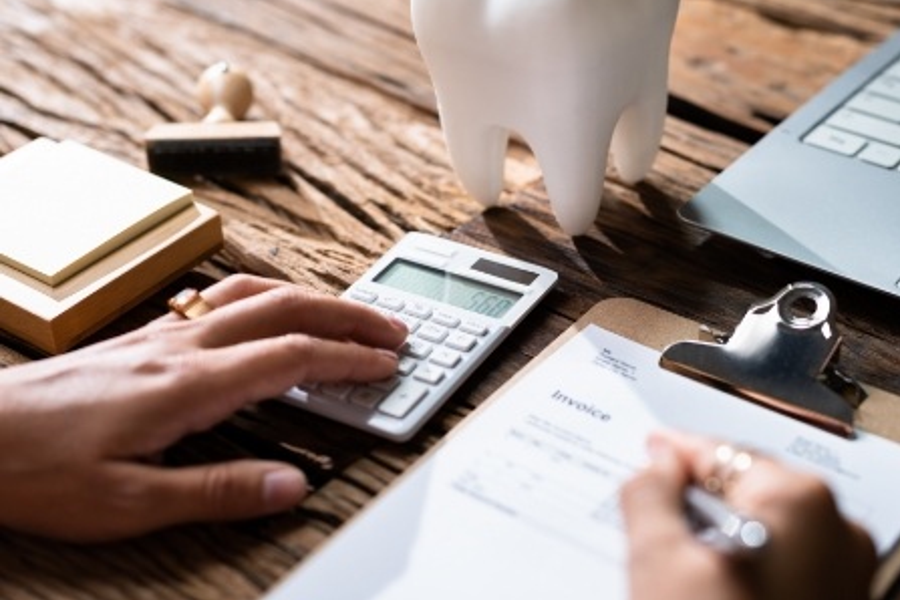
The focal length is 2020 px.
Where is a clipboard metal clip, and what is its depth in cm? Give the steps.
Position in the image: (780, 359)
Endpoints: (671, 345), (864, 391)
Span in the image = √((864 - 671)² + (391 - 345)²) = 198 px
Physical span ≈ 9.5 cm
Distance = focal length × physical span / span in the image = 2020 × 9.5 / 198 = 96.9 cm
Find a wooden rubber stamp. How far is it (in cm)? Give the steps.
Position in the image: (218, 131)
Endpoints: (147, 156), (276, 123)
Span in the image = √((276 - 147)² + (156 - 123)²) = 133 px
Physical span ≈ 7.7 cm
Distance = focal length × physical span / span in the image = 2020 × 7.7 / 133 = 116.9 cm
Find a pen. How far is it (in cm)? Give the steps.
Position in the image: (721, 524)
Endpoints: (685, 498), (760, 548)
Span in the image = √((760 - 685)² + (548 - 498)²) = 90 px
Physical span ≈ 3.8 cm
Distance = focal length × physical span / span in the image = 2020 × 3.8 / 90 = 85.3 cm
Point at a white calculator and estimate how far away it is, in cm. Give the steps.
Position in the image: (437, 329)
Endpoints: (339, 419), (504, 256)
Span in the image = √((504 - 339)² + (419 - 256)²) = 232 px
Physical span ≈ 11.6 cm
Distance = focal length × physical span / span in the image = 2020 × 11.6 / 232 = 101.0 cm
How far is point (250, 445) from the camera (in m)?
0.939
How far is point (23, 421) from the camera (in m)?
0.892
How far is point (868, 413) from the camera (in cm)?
94.8
